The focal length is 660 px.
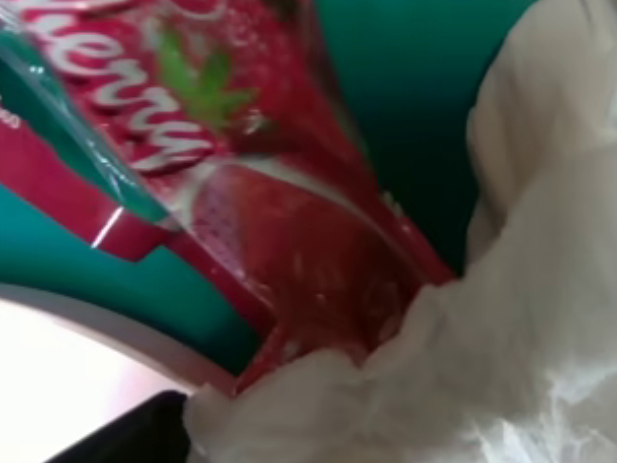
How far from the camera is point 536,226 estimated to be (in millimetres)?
86

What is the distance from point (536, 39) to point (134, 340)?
8.8 cm

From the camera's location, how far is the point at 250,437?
92 millimetres

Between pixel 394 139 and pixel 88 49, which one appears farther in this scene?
pixel 394 139

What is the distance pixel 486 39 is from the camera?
10.9 cm

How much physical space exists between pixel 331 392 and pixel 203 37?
0.158ft

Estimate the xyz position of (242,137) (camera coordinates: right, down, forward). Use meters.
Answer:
(-0.007, -0.011, 0.081)

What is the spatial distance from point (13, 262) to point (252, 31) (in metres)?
0.091

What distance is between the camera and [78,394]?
147mm

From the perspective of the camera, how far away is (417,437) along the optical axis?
0.090m

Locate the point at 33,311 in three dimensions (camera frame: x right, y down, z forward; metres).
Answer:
(-0.046, 0.013, 0.125)

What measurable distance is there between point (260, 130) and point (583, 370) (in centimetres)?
5.3

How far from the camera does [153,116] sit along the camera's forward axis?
7.5 centimetres

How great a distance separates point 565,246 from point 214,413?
52 millimetres

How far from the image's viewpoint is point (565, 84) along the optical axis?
9.0 cm

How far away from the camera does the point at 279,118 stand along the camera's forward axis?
0.082 meters

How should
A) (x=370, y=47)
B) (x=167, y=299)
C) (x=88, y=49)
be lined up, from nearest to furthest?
(x=88, y=49), (x=370, y=47), (x=167, y=299)

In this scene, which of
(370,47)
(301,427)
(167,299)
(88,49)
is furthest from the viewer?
(167,299)

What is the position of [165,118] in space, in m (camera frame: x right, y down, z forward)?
(-0.015, -0.012, 0.076)

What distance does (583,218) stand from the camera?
8.4 cm

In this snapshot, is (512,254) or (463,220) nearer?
(512,254)

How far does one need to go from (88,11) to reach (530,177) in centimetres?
5.9

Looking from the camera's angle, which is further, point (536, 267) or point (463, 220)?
point (463, 220)
